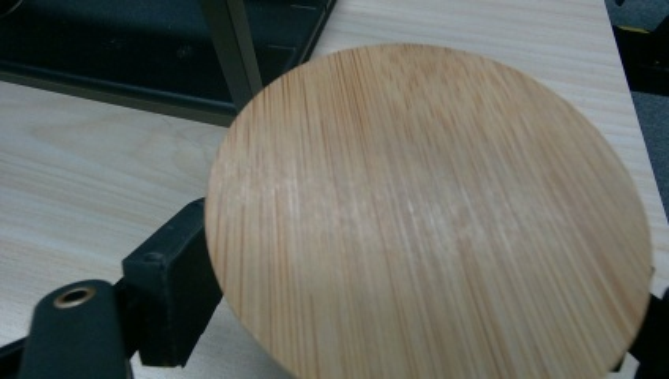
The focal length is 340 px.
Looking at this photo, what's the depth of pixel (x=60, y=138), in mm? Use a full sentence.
From where the picture was taken, pixel (x=60, y=138) is about 172 millimeters away.
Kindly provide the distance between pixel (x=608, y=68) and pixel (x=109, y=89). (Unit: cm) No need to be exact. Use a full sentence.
The vector from pixel (x=608, y=68) to pixel (x=109, y=89) has a length of 28 centimeters.
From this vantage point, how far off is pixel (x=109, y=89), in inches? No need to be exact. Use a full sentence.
Looking through the camera, pixel (x=109, y=89) is about 7 inches away.
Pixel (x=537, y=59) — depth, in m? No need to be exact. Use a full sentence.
The estimated depth of pixel (x=537, y=59) from the camera is 0.20 meters.
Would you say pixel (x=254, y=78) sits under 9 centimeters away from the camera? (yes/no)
no
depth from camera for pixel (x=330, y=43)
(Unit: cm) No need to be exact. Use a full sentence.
Pixel (x=330, y=43) is at a depth of 21 centimeters.
